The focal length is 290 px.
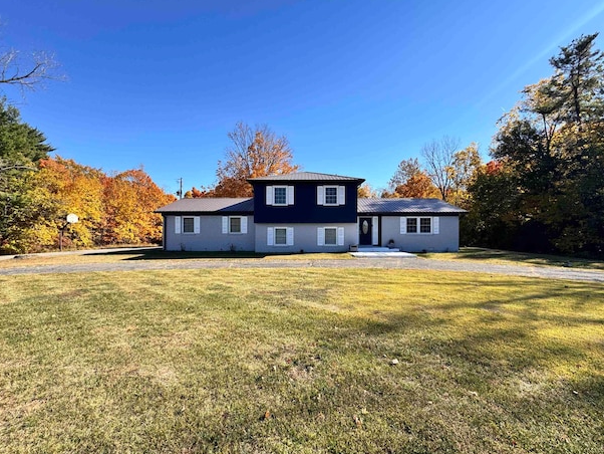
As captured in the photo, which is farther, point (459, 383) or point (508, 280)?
point (508, 280)

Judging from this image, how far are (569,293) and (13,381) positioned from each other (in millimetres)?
10595

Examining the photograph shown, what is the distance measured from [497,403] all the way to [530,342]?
201 cm

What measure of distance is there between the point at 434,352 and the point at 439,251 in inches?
660

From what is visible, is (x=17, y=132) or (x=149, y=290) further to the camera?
(x=17, y=132)

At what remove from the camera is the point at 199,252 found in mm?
19035

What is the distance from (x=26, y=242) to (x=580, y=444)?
2840 centimetres

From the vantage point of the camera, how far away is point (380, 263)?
1290 centimetres

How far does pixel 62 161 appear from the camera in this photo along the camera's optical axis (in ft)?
91.2

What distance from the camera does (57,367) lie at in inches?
139

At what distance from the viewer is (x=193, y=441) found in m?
2.32

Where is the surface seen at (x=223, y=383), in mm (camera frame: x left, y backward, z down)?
(845, -3157, 1677)

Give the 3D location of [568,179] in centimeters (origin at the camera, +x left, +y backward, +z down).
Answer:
(-1891, -2048, -339)

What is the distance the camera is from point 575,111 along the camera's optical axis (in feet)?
73.7

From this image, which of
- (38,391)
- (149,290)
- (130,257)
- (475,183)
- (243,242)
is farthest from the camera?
(475,183)

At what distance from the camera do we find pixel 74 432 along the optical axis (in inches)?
95.3

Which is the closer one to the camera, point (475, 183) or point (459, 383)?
point (459, 383)

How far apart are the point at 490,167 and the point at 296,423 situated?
37.8 metres

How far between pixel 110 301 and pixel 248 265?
20.8 ft

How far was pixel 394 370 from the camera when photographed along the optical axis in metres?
3.44

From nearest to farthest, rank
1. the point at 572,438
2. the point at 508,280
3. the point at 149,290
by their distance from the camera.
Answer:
1. the point at 572,438
2. the point at 149,290
3. the point at 508,280

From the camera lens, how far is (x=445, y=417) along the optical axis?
2590mm

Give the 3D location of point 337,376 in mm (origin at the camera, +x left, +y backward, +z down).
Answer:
(-404, -3298, 1682)
